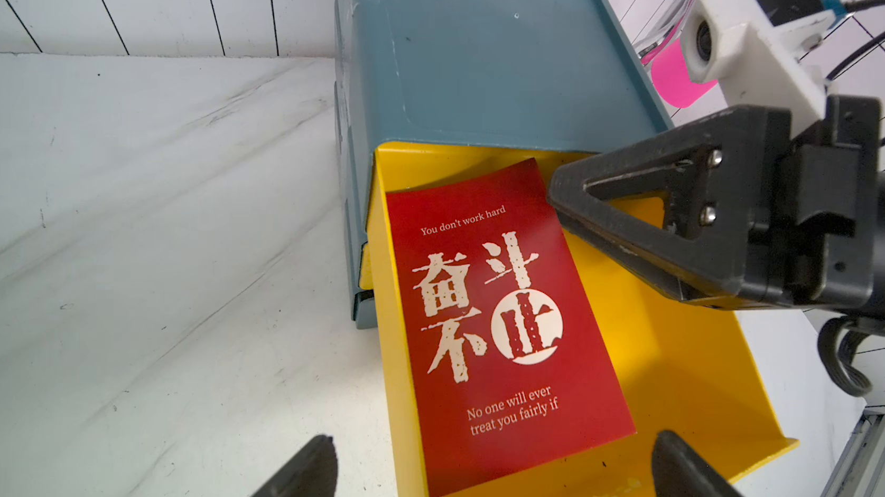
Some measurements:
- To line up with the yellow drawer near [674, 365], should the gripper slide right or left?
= right
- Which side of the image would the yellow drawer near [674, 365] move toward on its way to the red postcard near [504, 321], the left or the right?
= left
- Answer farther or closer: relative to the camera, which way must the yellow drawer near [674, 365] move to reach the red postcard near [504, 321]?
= closer
